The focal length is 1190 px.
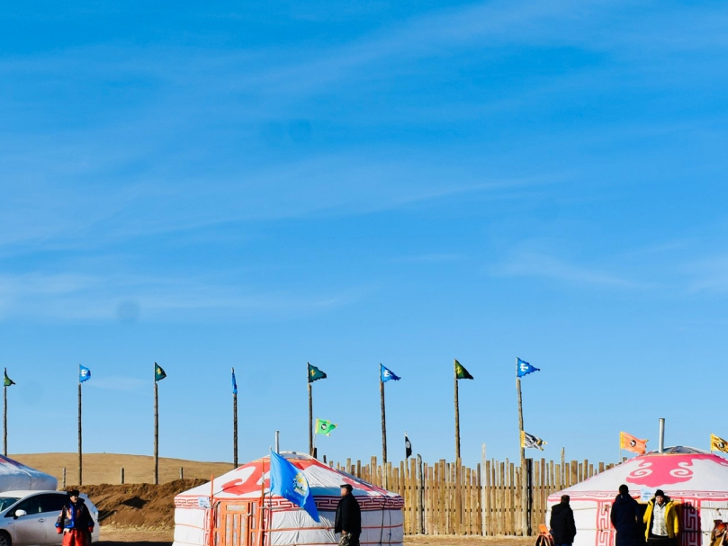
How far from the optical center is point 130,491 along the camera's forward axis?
45.0 meters

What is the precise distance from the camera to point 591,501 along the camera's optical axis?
21707mm

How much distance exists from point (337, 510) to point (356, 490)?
4327mm

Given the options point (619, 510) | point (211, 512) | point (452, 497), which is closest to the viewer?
point (619, 510)

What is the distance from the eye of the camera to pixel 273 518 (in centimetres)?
2243

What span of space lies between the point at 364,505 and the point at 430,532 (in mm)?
9492

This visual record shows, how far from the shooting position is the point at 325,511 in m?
22.8

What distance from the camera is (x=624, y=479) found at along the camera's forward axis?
72.3ft

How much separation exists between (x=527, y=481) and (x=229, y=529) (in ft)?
34.3

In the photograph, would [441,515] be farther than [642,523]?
Yes

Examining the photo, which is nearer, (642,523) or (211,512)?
(642,523)

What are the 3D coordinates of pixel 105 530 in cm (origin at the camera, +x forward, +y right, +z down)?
(3785, -837, 834)

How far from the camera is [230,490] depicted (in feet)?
75.1

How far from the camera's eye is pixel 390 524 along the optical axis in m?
24.0

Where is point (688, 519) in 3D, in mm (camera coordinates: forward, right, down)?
(20831, 5689, 4327)

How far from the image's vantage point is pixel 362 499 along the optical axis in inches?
903

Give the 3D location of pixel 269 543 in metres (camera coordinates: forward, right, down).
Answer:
(22.40, -1.80, 5.17)

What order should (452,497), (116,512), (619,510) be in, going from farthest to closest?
(116,512), (452,497), (619,510)

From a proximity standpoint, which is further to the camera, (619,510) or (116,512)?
(116,512)

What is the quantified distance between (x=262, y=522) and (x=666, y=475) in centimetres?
756

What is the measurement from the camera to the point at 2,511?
24783 mm

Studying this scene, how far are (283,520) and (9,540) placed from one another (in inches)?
248

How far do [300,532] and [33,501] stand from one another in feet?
20.7
